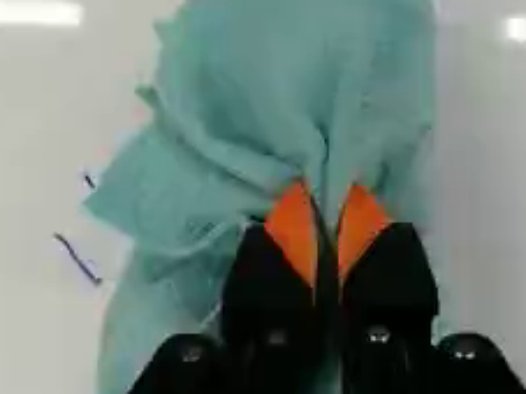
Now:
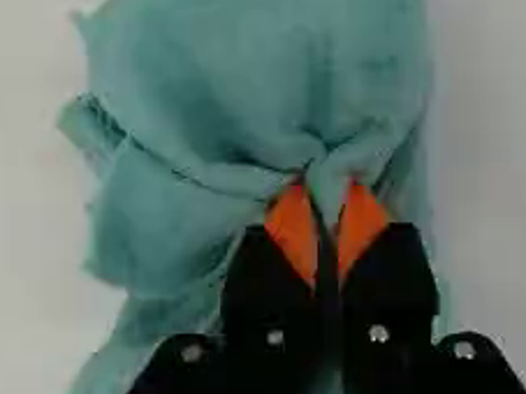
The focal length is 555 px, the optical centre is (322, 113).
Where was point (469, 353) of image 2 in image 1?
on the gripper
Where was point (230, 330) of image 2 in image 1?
on the gripper
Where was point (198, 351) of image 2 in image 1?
on the gripper
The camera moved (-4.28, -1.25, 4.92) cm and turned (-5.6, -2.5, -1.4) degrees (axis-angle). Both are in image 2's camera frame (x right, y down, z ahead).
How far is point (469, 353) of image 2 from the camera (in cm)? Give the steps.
Same point in image 1: it moves with the camera, so can't triangulate
Estimated depth ≈ 12.2 cm
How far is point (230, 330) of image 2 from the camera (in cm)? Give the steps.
Same point in image 1: it moves with the camera, so can't triangulate
Estimated depth ≈ 12.8 cm
